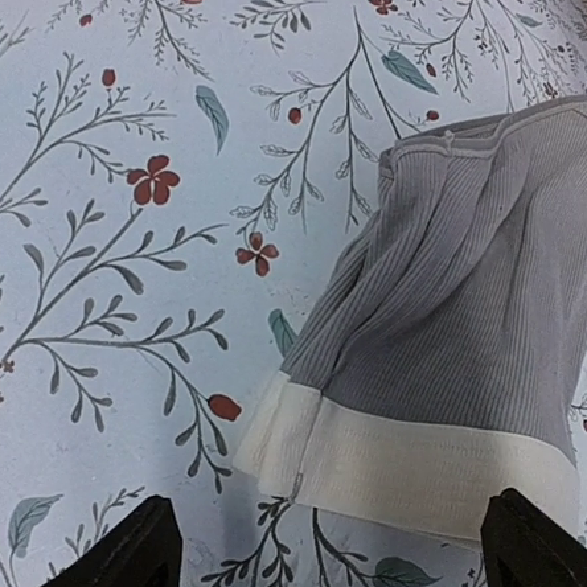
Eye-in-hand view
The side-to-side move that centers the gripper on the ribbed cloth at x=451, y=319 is 4 cm to the right.
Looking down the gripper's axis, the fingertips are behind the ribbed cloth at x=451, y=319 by 8 cm.
